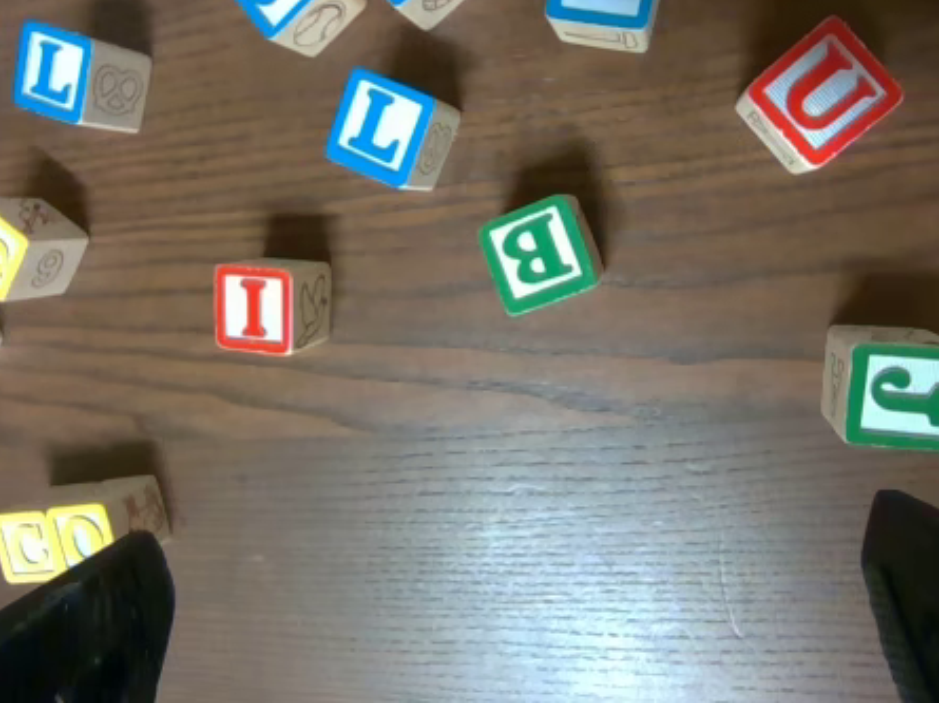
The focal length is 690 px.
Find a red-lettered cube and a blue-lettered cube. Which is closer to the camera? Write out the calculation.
Red-lettered cube: pixel (826, 91), depth ≈ 18.5 cm
Blue-lettered cube: pixel (395, 129), depth ≈ 21.4 cm
Compare the depths: 18.5 < 21.4
Closer to the camera: red-lettered cube
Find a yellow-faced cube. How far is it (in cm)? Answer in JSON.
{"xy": [24, 533], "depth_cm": 27.6}
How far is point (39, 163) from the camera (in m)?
0.282
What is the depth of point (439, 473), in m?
0.262
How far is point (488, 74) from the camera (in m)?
0.234
